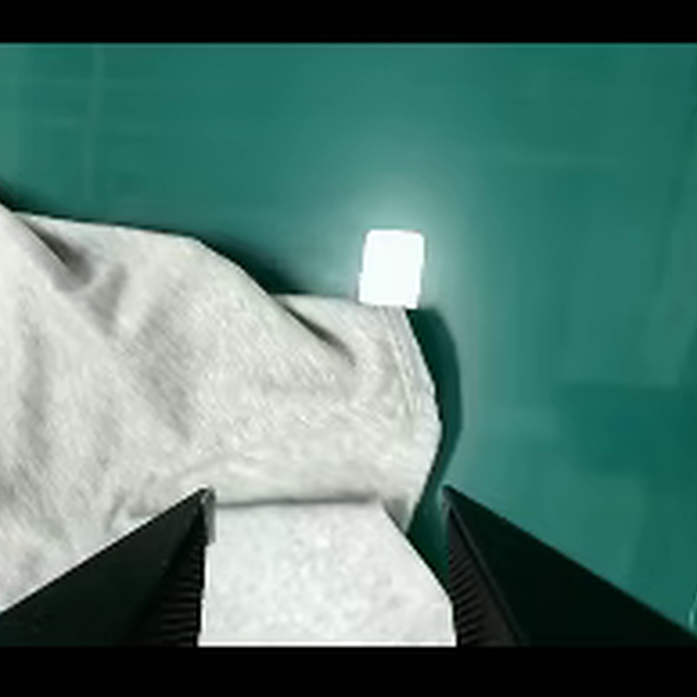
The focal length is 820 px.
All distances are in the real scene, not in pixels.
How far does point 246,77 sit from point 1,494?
0.21 meters

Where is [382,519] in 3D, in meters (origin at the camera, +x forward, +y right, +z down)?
(0.323, 0.013, 0.067)

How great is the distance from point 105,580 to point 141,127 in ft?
0.90

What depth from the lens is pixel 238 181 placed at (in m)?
0.34

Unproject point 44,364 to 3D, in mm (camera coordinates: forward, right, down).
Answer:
(360, -136, 7)

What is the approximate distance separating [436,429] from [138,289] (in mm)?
137

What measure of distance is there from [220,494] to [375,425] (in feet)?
0.26

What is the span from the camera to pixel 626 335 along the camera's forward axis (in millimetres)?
292

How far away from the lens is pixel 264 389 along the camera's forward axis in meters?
0.34

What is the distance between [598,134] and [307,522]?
0.18 meters

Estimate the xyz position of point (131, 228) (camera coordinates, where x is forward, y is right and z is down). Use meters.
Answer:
(0.357, -0.095, -0.053)

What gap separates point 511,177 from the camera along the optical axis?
1.000ft

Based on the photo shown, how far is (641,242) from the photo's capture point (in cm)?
29.0

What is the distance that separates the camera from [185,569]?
141 millimetres

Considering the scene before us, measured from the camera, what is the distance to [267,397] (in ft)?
1.11

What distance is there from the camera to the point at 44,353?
35.9cm

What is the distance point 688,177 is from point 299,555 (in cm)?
19.9

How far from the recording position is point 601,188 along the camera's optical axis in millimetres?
294
